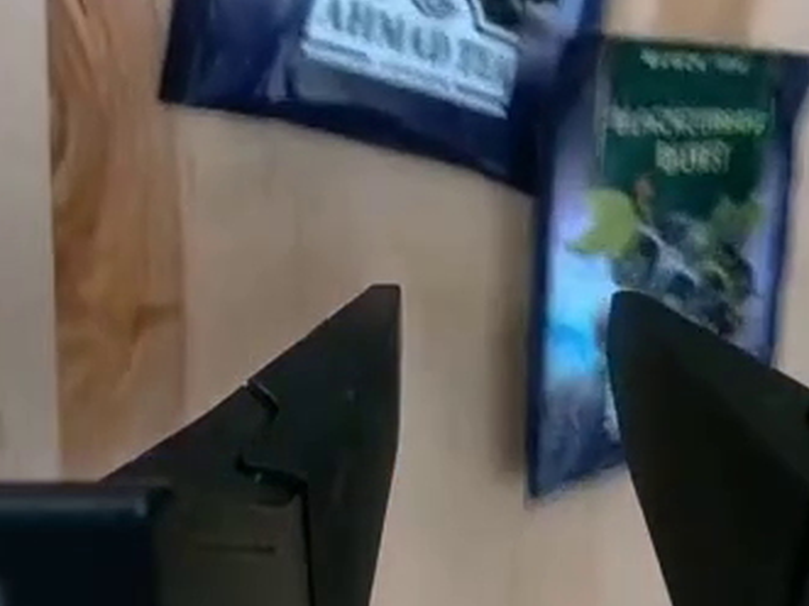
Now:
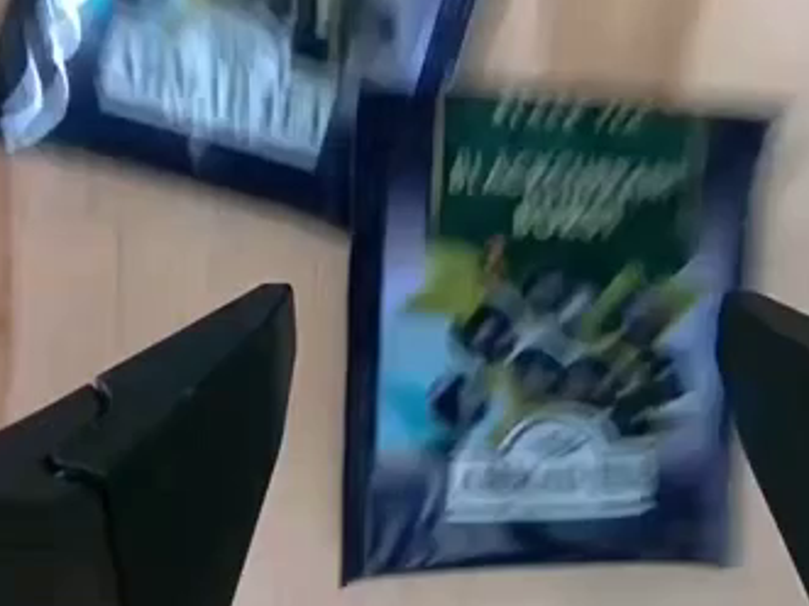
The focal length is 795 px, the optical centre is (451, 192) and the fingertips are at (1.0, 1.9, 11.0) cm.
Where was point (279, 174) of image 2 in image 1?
[478, 124]
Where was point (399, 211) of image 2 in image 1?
[574, 153]
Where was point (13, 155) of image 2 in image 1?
[178, 113]
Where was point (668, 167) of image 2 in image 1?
[756, 105]
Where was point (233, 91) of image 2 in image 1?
[433, 40]
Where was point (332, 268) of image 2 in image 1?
[515, 216]
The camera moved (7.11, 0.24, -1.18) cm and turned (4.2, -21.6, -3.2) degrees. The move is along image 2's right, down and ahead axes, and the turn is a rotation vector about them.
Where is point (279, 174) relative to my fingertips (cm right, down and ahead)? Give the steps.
Same point in image 1: (478, 124)
Lens distortion: small
With the camera's turn undone = (478, 124) rotated by (-4.2, 21.6, 3.2) degrees = (799, 190)
Shift in x = 799 - 279 = 520 px
Pixels from centre = 799 - 451 = 348 px
Depth = (focal length * move right - pixels from centre * move ahead) / shift = (795 * 7.11 - 348 * (-1.18)) / 520 = (5652.45 - (-410.64)) / 520 = 6063.09 / 520 = 11.7 cm
Right of the camera = (x - centre x) * depth / focal length = (279 - 451) * 11.7 / 795 = -2.5 cm
Down from the camera = (y - centre y) * depth / focal length = (174 - 192) * 11.7 / 795 = -0.3 cm
From the fingertips = (right, down, depth) - fingertips = (-2.5, -0.3, 11.7) - (1.0, 1.9, 11.0) = (-3.5, -2.2, 0.7) cm
Between the fingers? no
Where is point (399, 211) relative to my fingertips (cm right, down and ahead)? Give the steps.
Same point in image 1: (574, 153)
Lens distortion: small
With the camera's turn undone = (574, 153) rotated by (-4.2, 21.6, 3.2) degrees = (918, 228)
Shift in x = 918 - 399 = 519 px
Pixels from centre = 918 - 451 = 467 px
Depth = (focal length * move right - pixels from centre * move ahead) / shift = (795 * 7.11 - 467 * (-1.18)) / 519 = (5652.45 - (-551.06)) / 519 = 6203.51 / 519 = 12.0 cm
Right of the camera = (x - centre x) * depth / focal length = (399 - 451) * 12.0 / 795 = -0.8 cm
Down from the camera = (y - centre y) * depth / focal length = (211 - 192) * 12.0 / 795 = 0.3 cm
From the fingertips = (right, down, depth) - fingertips = (-0.8, 0.3, 12.0) - (1.0, 1.9, 11.0) = (-1.8, -1.6, 1.0) cm
Between the fingers? maybe
